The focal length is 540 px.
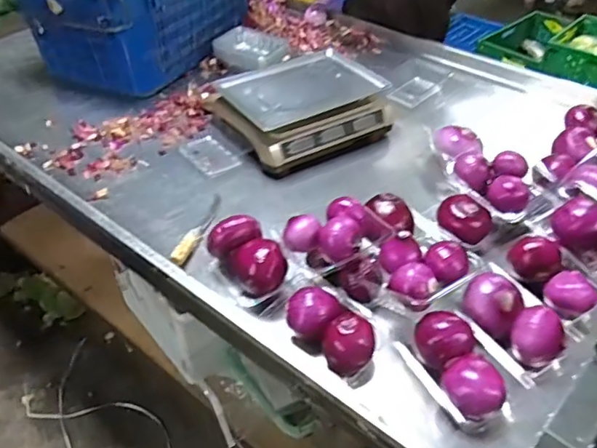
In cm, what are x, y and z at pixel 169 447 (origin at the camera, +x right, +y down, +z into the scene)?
(-29.8, 51.8, 126.1)

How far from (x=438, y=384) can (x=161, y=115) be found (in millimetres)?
767

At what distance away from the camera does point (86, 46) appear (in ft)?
3.81

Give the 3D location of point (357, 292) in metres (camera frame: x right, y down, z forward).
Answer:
(0.083, 0.096, 0.763)

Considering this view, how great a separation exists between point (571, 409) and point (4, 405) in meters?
1.28

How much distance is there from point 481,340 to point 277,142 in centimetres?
48.4

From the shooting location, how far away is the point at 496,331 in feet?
2.38

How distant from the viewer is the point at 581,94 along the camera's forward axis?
1004 millimetres

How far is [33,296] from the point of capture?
1.58 m

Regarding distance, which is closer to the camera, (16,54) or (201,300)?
(201,300)

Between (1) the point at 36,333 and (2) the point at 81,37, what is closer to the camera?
(2) the point at 81,37

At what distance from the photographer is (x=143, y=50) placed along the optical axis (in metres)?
1.13

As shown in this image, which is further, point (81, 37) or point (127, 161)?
point (81, 37)

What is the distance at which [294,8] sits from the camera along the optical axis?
54.98 inches

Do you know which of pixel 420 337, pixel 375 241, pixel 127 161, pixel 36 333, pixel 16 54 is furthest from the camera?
pixel 36 333

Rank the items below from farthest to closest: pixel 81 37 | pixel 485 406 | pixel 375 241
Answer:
pixel 81 37 > pixel 375 241 > pixel 485 406

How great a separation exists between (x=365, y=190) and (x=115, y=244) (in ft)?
1.51

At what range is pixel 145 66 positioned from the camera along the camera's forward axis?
1.15 meters

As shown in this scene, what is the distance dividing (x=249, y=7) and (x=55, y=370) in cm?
104.6

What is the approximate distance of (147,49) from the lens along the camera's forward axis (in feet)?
3.70

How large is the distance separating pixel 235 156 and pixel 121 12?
36.1 cm

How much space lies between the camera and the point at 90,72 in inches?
47.47

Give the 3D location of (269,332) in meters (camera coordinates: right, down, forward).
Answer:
(-0.040, 0.150, 0.749)
